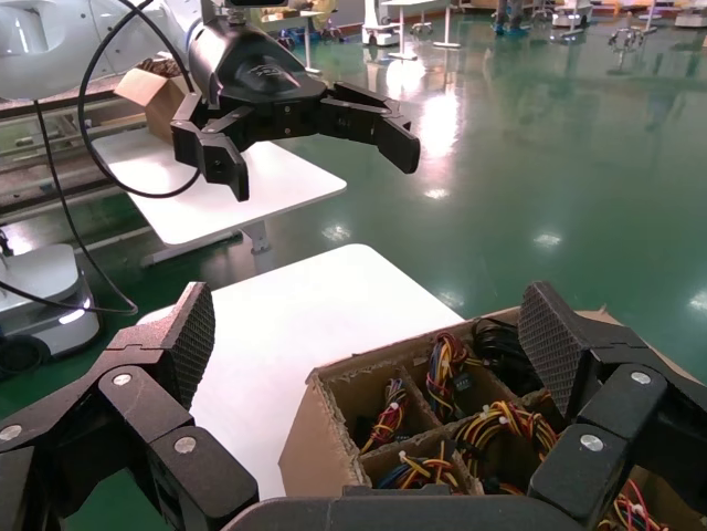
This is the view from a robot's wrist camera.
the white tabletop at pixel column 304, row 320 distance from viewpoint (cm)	84
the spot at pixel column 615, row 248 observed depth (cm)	217
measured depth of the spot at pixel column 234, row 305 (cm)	90
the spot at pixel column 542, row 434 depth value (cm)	41
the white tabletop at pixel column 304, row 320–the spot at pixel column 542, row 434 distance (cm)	50
